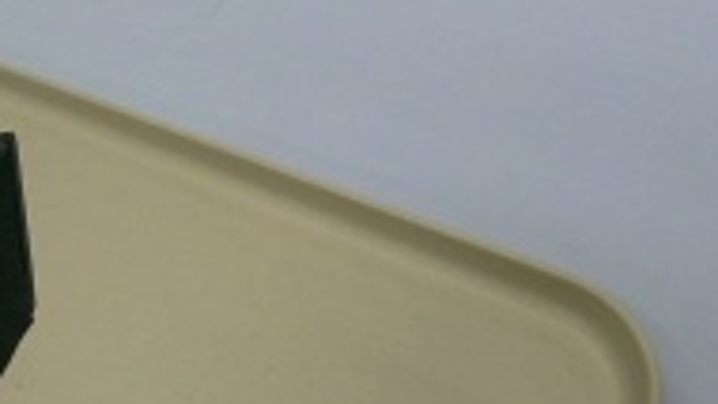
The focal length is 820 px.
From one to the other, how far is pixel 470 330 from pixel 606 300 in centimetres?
3.9

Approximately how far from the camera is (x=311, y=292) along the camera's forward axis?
0.258 metres

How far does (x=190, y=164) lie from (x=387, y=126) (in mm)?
75

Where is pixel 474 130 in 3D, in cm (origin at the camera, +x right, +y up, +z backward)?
(4.2, 2.7, -30.5)

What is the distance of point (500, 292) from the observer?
0.250m

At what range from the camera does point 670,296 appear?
0.249 meters

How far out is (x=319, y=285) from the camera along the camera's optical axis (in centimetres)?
25.9

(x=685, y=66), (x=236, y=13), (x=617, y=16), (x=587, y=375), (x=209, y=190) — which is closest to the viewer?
(x=587, y=375)

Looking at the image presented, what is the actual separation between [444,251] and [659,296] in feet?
0.210

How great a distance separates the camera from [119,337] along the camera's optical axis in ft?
0.826

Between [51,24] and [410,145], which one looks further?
[51,24]

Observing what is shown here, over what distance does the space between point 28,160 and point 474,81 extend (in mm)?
176

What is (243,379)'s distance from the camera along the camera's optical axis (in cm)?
23.8

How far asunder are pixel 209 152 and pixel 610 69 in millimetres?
159

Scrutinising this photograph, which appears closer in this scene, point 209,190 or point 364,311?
point 364,311

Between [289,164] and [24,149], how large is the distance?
106 mm

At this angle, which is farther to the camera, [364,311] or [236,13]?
[236,13]

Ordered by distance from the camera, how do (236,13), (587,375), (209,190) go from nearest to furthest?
1. (587,375)
2. (209,190)
3. (236,13)

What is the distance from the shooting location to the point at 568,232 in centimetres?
26.9

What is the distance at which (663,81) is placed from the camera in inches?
12.43

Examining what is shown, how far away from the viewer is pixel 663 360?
0.235 m

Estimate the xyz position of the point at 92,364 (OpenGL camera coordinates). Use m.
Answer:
(-0.079, -0.048, -0.246)

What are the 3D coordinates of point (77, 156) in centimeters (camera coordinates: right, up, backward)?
(-10.8, 1.8, -31.0)
